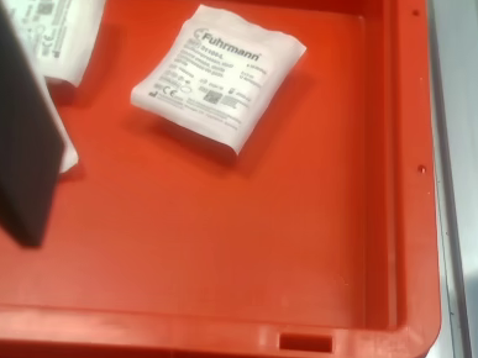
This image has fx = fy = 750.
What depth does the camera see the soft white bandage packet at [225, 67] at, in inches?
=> 17.1 inches
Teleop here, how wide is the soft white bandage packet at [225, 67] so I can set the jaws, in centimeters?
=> 6.7 centimeters
